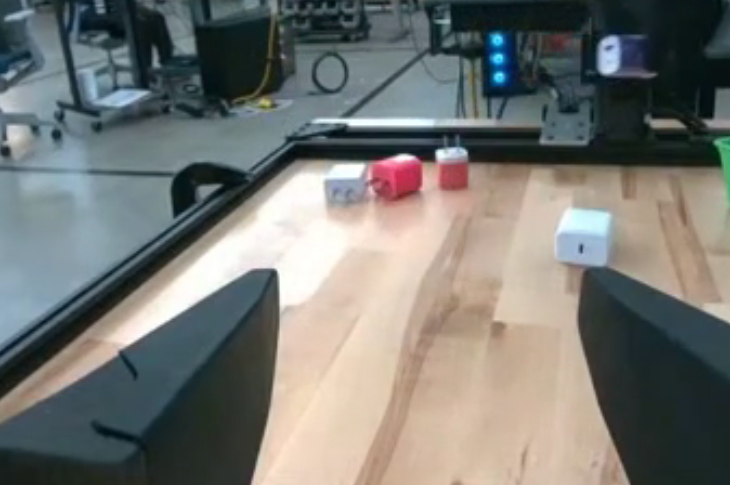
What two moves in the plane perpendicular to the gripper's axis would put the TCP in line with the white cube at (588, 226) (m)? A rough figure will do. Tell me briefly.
Move 0.15 m to the right and 0.16 m down.
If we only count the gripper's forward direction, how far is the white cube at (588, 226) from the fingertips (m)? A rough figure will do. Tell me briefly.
0.38 m ahead.
